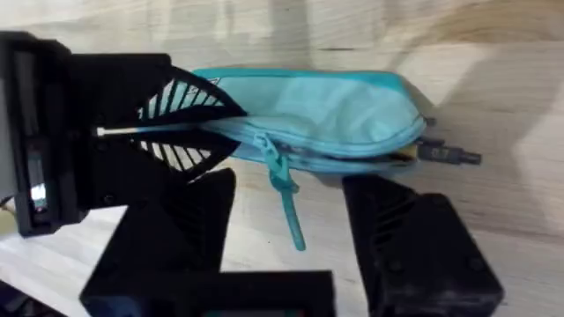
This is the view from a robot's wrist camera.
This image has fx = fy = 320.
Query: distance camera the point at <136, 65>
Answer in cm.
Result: roughly 17.9 centimeters
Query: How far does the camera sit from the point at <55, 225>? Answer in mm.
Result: roughly 161 millimeters
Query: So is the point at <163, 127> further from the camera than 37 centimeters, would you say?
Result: nope
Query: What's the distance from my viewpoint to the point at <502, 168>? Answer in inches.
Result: roughly 9.0 inches
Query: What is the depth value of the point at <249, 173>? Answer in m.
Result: roughly 0.331 meters
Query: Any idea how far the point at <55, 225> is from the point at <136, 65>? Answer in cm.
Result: roughly 9.3 centimeters
